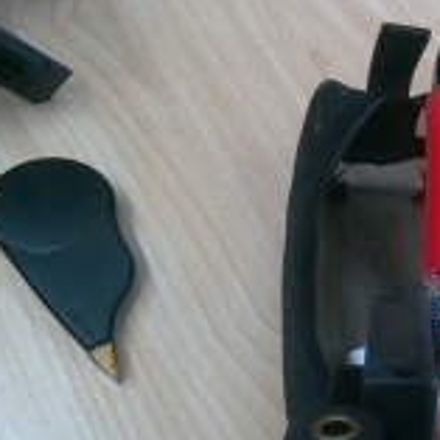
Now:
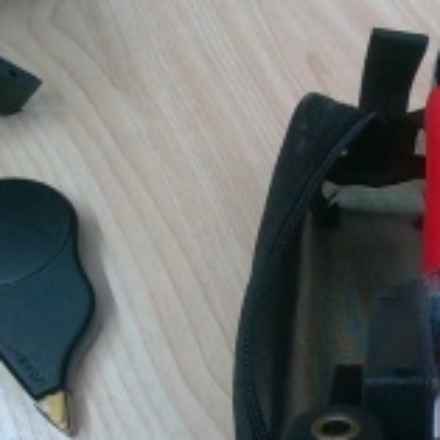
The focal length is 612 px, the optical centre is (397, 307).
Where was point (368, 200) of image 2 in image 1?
[372, 177]
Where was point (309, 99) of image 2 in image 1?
[325, 85]
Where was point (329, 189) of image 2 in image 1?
[339, 168]
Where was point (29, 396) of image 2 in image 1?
[81, 347]
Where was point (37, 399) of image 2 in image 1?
[89, 349]
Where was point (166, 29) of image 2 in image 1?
[179, 25]
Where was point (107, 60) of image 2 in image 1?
[127, 53]
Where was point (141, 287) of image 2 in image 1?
[172, 255]
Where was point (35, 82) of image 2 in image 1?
[66, 73]
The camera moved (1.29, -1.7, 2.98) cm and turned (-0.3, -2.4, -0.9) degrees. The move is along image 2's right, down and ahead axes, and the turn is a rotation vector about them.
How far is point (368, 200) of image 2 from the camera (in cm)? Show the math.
Same point in image 1: (372, 177)
Lens distortion: small
With the camera's turn undone = (372, 177) rotated by (0.3, 2.4, 0.9) degrees = (400, 174)
Parallax in x = 400 - 368 = 32 px
Pixels from centre = 400 - 397 = 3 px
Depth = (focal length * move right - pixels from centre * move ahead) / parallax = (612 * 1.29 - 3 * 2.98) / 32 = (789.48 - 8.94) / 32 = 780.54 / 32 = 24.4 cm
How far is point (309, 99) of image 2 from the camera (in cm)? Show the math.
Same point in image 1: (325, 85)
Lens distortion: small
With the camera's turn undone = (325, 85) rotated by (0.3, 2.4, 0.9) degrees = (354, 81)
Parallax in x = 354 - 309 = 45 px
Pixels from centre = 354 - 397 = -43 px
Depth = (focal length * move right - pixels from centre * move ahead) / parallax = (612 * 1.29 - (-43) * 2.98) / 45 = (789.48 - (-128.14)) / 45 = 917.62 / 45 = 20.4 cm
